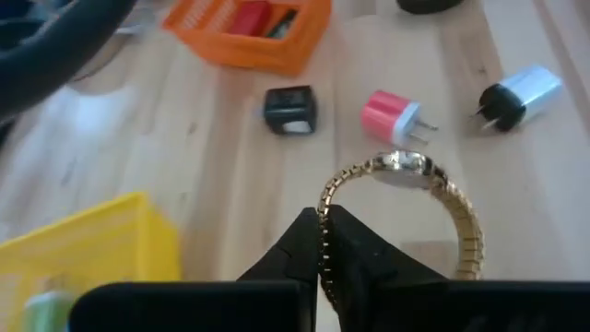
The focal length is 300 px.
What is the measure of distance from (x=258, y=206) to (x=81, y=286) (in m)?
0.170

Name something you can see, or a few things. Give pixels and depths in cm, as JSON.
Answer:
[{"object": "black cube charger", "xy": [290, 109], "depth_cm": 23.7}, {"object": "white-and-black charger", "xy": [521, 92], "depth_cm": 19.0}, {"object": "pink charger", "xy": [392, 117], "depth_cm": 21.0}, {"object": "gold watch", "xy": [404, 166], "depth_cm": 10.3}]

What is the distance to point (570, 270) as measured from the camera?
6.57 inches

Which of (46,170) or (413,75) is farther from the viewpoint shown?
(46,170)

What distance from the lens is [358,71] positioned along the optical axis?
272 millimetres

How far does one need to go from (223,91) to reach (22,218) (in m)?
0.260

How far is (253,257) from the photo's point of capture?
0.741 feet

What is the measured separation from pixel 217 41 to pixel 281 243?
25.6 cm

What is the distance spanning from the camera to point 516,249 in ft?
0.586

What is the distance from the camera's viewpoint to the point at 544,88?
7.37 inches

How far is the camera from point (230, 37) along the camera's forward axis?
0.856 feet

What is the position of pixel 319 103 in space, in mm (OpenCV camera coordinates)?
(20, -59, 269)

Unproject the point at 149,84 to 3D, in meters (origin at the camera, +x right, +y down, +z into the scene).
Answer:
(-0.177, -0.102, 0.357)

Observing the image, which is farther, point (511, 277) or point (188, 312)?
point (511, 277)

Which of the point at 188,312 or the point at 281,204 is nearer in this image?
the point at 188,312

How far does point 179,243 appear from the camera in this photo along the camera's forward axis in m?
0.250

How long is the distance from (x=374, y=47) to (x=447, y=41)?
0.062 meters

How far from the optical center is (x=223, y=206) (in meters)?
0.253
